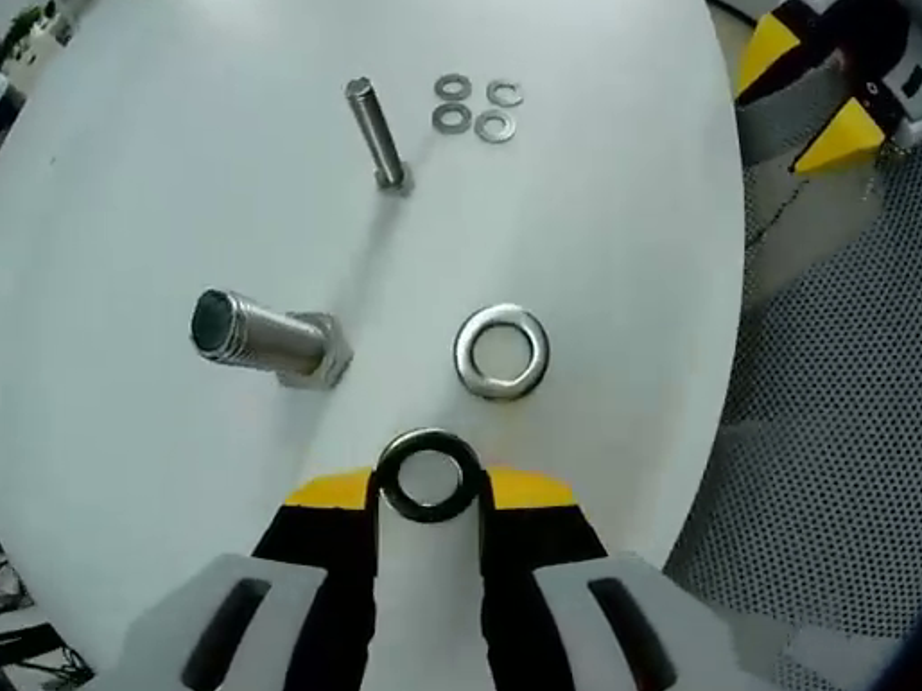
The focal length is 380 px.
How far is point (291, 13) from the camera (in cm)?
21.5
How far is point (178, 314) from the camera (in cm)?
16.5
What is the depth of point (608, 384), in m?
0.131
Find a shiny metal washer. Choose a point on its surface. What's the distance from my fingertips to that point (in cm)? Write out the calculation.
Where the fingertips would meet: pixel (411, 449), depth ≈ 12.4 cm
Shiny metal washer: pixel (501, 314), depth ≈ 14.2 cm
Ahead = object depth − fingertip depth = 14.2 − 12.4 = 1.8 cm
Right of the fingertips ≈ 3.4 cm
Down from the fingertips ≈ -4.6 cm
Distance = √(ahead² + right² + down²) = √(1.8² + 3.4² + (-4.6)²) = 6.0 cm
